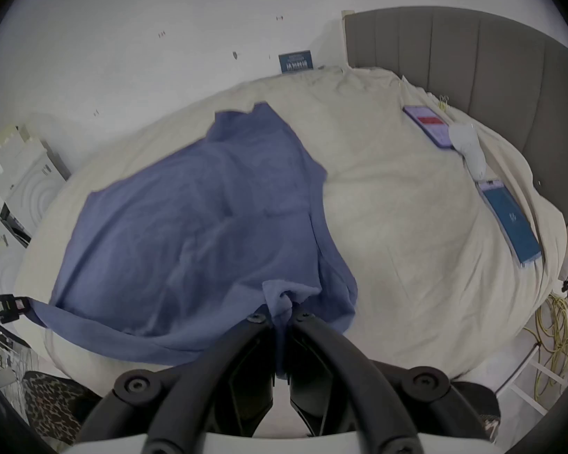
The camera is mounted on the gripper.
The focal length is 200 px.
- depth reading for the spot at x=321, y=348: 6.3 centimetres.
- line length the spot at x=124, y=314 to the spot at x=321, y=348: 27.7 centimetres.
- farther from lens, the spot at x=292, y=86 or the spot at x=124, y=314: The spot at x=292, y=86.
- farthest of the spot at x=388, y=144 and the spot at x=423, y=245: The spot at x=388, y=144.
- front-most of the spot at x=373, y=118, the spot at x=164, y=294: The spot at x=164, y=294.
